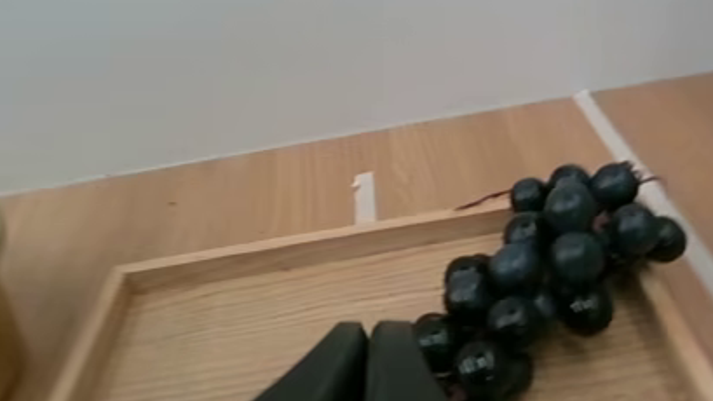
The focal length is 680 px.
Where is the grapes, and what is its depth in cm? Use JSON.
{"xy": [558, 248], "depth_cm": 25.9}
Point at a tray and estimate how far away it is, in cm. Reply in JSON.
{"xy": [203, 353], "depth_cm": 30.9}
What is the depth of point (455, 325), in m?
0.256
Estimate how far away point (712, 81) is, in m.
0.486
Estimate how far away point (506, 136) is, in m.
0.456
